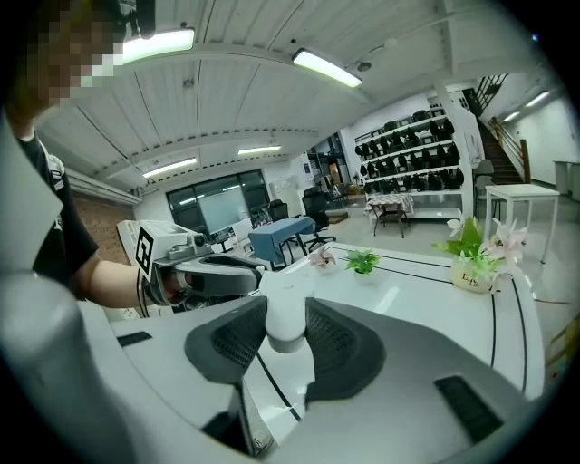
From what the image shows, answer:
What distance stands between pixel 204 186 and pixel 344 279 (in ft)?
17.278

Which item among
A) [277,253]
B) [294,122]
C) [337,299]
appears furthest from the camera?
[294,122]

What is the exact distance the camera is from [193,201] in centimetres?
409.0

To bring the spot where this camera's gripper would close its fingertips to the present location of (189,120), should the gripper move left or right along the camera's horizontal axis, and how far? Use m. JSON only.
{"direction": "left", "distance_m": 1.656}

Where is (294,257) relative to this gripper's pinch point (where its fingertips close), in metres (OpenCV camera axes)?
(0.101, 0.480, 2.478)

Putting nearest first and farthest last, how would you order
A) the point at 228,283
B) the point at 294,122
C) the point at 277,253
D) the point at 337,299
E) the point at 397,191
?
the point at 228,283
the point at 337,299
the point at 277,253
the point at 397,191
the point at 294,122

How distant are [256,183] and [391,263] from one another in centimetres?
537.5

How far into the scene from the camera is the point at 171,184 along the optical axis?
354.2 centimetres

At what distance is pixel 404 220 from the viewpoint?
249.4cm

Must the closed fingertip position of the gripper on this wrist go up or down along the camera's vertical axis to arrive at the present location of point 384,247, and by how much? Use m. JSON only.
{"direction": "down", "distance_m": 0.227}

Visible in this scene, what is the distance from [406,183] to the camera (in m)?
2.076

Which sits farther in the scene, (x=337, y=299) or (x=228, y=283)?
(x=337, y=299)

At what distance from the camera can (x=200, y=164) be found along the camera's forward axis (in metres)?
3.502

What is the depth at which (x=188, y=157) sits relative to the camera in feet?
9.076

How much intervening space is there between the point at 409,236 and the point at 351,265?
2.428m

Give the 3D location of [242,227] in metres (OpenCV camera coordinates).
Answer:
(-1.241, -0.058, 3.520)

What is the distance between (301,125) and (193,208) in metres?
4.260

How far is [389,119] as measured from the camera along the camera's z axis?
415.3 centimetres

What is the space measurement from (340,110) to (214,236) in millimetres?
5395

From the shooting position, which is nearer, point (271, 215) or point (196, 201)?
point (271, 215)

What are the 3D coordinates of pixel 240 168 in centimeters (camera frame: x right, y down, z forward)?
(-174.6, -223.2, 452.3)

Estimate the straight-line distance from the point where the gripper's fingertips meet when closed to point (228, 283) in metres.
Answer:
0.064

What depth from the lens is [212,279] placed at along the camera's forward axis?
0.429ft

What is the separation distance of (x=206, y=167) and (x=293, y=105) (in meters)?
3.344

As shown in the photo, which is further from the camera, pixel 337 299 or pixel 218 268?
pixel 337 299

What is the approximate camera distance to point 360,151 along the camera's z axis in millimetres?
2541

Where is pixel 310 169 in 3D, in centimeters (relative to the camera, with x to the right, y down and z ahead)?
(88.0, -250.0, 536.9)
